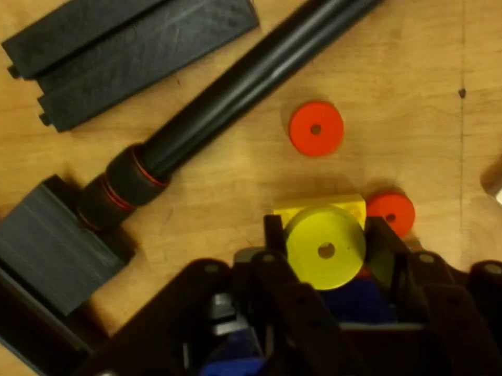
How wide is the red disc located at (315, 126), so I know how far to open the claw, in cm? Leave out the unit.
3.6
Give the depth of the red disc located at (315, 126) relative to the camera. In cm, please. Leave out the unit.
25.7
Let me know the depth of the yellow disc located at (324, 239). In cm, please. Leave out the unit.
16.6
